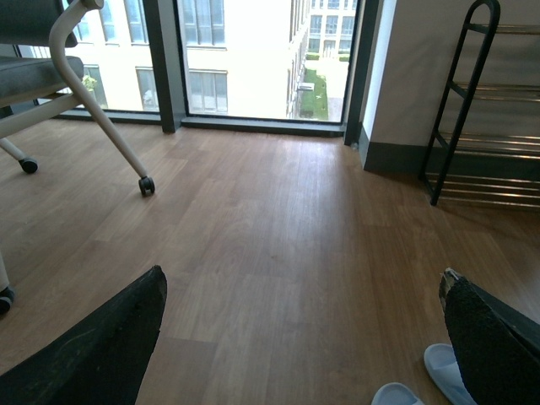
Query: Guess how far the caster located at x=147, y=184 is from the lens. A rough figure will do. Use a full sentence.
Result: The camera sees the caster located at x=147, y=184 at a depth of 42 inches.
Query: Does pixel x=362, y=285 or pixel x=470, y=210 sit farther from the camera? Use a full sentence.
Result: Depth comparison of pixel x=362, y=285 and pixel x=470, y=210: the farther is pixel x=470, y=210.
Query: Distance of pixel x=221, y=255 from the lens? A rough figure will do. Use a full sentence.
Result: The camera sees pixel x=221, y=255 at a depth of 33 inches.
